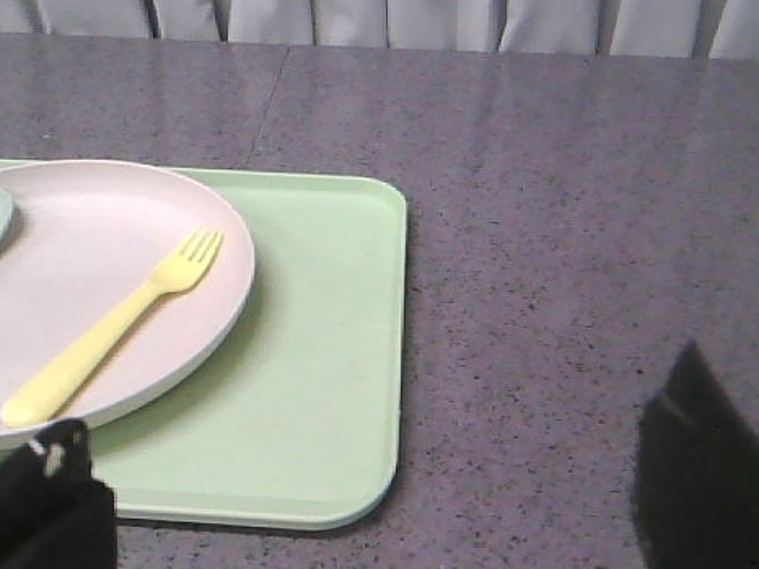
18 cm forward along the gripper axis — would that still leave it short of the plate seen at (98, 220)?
Yes
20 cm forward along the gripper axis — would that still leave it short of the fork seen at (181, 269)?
Yes
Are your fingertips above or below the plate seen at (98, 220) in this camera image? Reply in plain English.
In the camera image, the fingertips are below the plate seen at (98, 220).
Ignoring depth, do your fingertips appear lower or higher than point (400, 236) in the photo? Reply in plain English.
In the photo, the fingertips appear lower than point (400, 236).
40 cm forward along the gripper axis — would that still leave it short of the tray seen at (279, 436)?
No
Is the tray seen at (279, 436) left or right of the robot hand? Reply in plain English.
To reach the tray seen at (279, 436), the hand has to go left.
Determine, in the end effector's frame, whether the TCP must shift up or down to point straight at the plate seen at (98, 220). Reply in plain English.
For pointing at the plate seen at (98, 220), the required vertical shift in the tool frame is down.
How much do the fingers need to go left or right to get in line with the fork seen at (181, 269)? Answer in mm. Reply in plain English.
Lining my fingers up with the fork seen at (181, 269) takes a sideways move of 102 mm to the left.
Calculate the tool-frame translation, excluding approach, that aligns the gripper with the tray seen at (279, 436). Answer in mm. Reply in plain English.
The alignment correction needed for the tray seen at (279, 436) in the tool frame is 38 mm to the left and 138 mm down.
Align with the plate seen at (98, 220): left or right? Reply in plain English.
To grasp the plate seen at (98, 220), the jaws have to slide left.
